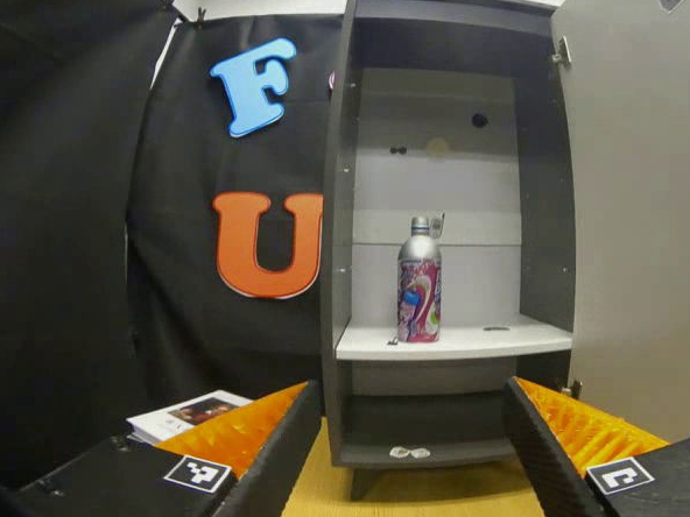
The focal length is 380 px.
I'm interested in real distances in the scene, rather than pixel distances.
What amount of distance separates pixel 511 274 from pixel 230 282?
665mm

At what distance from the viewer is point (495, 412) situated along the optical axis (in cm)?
60.2

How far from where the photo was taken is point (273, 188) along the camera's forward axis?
932 millimetres

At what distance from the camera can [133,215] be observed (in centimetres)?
88.1

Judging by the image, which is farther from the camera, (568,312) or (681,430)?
(568,312)

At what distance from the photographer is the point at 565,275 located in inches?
19.50

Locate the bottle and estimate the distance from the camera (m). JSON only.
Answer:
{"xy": [420, 280], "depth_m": 0.488}

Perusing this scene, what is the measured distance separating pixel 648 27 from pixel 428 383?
768 mm

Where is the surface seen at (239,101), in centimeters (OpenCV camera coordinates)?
(-32.3, -48.9, 95.2)

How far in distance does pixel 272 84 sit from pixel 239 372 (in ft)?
2.922

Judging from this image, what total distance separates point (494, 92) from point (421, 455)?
0.817 metres

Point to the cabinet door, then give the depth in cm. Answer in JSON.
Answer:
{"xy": [682, 183], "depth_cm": 23.1}

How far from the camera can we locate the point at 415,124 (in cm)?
71.2

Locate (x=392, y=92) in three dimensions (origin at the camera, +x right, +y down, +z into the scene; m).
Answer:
(0.088, -0.399, 0.715)

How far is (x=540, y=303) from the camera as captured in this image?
599mm

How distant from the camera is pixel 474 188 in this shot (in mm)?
702

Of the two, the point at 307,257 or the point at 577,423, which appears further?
the point at 307,257

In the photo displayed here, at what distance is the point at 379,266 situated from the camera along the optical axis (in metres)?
0.717
